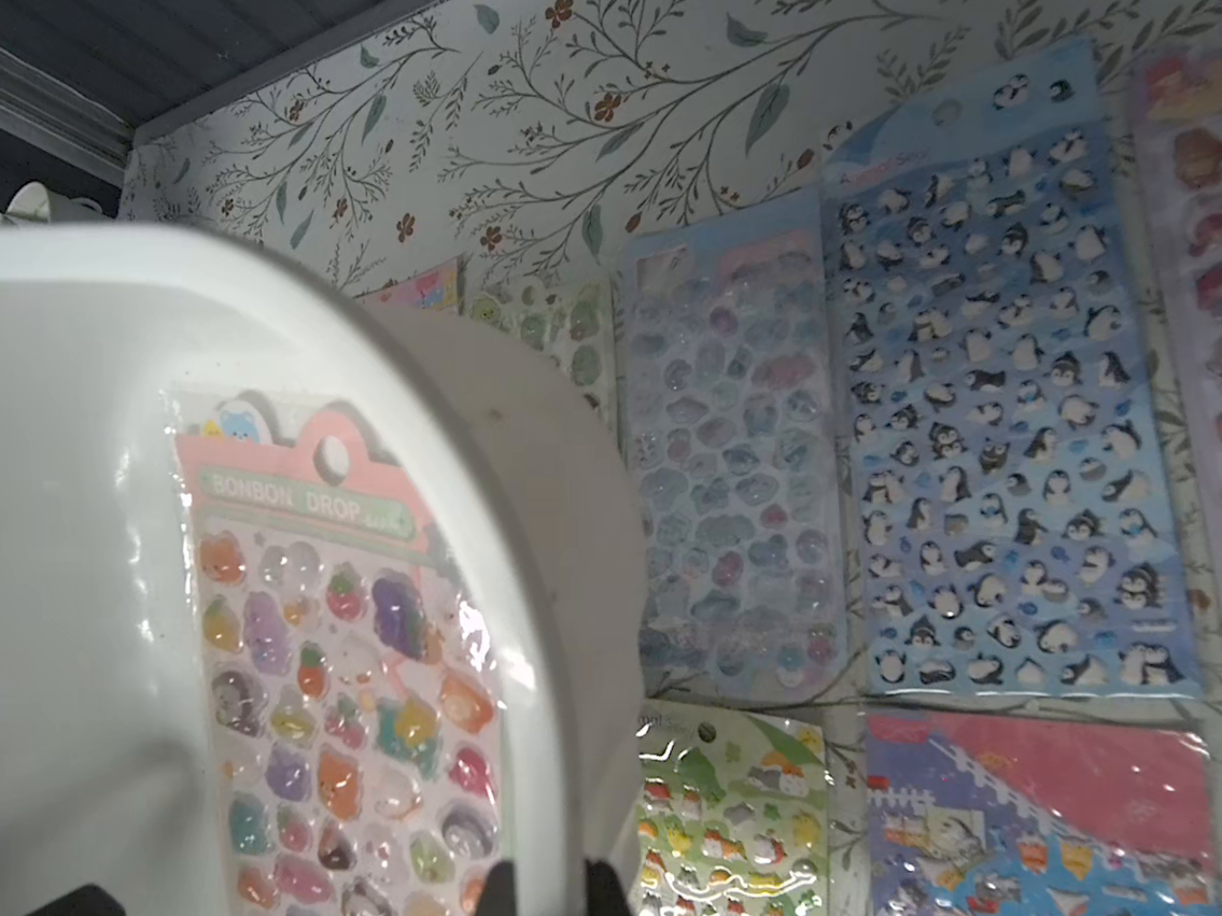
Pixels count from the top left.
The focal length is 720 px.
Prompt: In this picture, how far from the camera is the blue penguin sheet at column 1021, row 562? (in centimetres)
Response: 25.3 centimetres

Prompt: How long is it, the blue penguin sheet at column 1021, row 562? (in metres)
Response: 0.219 metres

